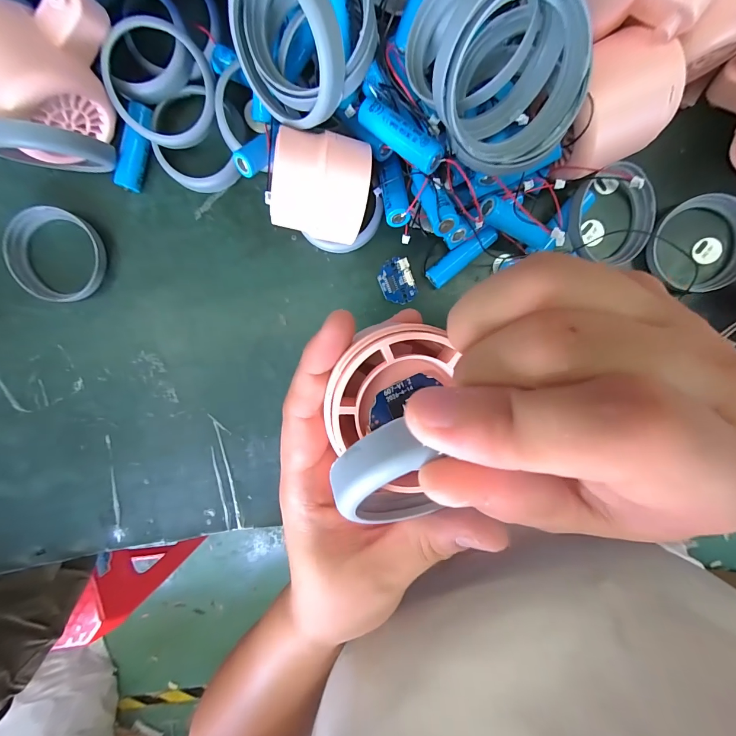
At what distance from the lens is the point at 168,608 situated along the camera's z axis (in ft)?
3.76

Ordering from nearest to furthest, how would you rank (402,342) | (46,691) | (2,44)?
(402,342)
(2,44)
(46,691)

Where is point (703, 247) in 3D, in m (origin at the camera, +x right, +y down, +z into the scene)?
(0.222, -0.080, 0.228)

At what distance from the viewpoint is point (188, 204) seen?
22.8 centimetres

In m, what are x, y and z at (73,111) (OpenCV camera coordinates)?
(-0.162, -0.141, 0.189)

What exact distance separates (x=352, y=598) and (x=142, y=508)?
202 millimetres

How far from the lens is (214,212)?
0.23 metres

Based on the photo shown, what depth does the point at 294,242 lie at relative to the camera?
22.9 cm

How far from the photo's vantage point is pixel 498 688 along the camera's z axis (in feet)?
0.47

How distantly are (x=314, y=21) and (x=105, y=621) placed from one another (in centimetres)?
87.1

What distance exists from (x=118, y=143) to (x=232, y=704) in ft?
1.16

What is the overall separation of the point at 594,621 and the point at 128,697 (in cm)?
167.7

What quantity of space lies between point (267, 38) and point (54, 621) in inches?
28.13

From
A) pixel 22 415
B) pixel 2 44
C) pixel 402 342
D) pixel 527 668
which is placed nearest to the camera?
pixel 402 342

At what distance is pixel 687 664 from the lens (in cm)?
12.1

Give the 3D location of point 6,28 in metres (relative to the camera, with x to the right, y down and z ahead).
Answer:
(-0.177, -0.166, 0.169)

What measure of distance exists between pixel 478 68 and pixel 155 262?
0.22 m

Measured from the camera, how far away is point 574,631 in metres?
0.14

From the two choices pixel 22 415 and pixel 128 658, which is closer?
pixel 22 415

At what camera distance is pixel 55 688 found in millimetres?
1010

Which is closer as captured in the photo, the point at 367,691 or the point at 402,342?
the point at 402,342

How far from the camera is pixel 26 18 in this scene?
0.17 m

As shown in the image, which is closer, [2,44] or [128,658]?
[2,44]
